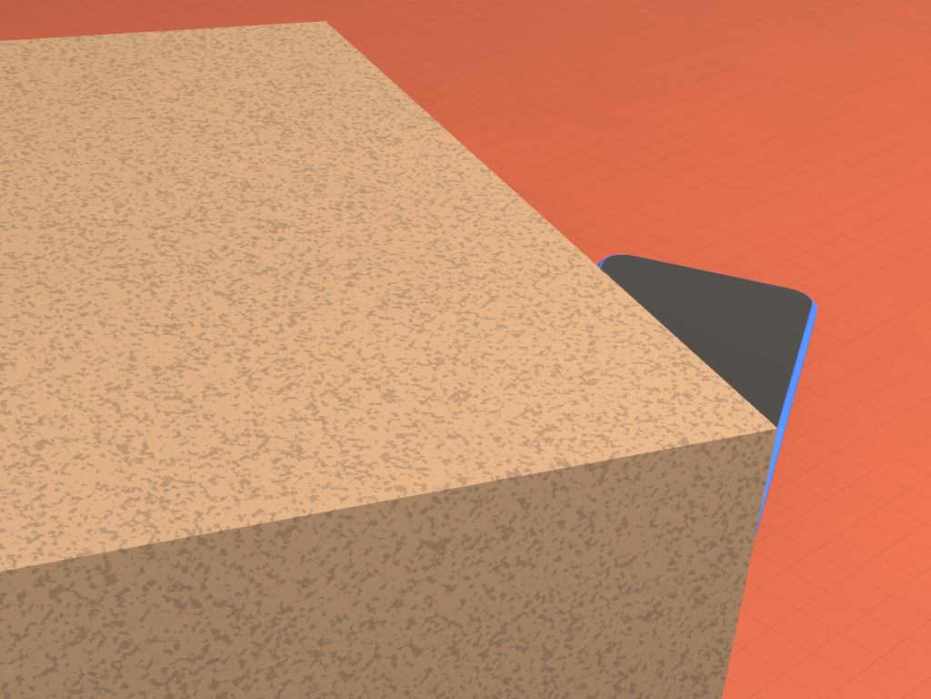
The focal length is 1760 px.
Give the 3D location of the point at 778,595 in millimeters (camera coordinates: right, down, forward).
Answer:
(81, 63, 453)

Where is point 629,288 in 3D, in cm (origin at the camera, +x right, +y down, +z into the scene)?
(5.4, -2.0, 58.3)

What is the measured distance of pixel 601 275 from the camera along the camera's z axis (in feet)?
1.246

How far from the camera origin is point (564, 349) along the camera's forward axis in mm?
349

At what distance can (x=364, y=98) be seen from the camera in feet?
1.505

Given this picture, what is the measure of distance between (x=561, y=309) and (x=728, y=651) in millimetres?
77

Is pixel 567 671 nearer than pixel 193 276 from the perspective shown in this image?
Yes

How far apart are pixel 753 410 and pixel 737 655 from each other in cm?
11.5

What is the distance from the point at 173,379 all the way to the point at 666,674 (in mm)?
114

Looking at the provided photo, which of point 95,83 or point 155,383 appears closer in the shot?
point 155,383

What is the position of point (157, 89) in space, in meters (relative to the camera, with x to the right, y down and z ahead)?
(-0.079, -0.067, 0.451)

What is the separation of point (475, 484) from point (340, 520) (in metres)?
0.025

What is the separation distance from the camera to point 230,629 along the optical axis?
0.297 m

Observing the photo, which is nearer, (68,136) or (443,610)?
(443,610)

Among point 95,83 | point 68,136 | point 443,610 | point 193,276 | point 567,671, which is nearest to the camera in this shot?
point 443,610

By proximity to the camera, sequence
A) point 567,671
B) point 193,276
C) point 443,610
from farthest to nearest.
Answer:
point 193,276
point 567,671
point 443,610

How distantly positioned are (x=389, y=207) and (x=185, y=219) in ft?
0.154

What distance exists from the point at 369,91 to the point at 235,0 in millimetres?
390

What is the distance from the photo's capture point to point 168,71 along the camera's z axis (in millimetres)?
463

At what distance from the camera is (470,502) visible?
306 mm

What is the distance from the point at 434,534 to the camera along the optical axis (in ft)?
1.004

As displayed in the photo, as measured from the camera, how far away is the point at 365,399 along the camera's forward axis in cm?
32.5

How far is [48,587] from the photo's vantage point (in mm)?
276
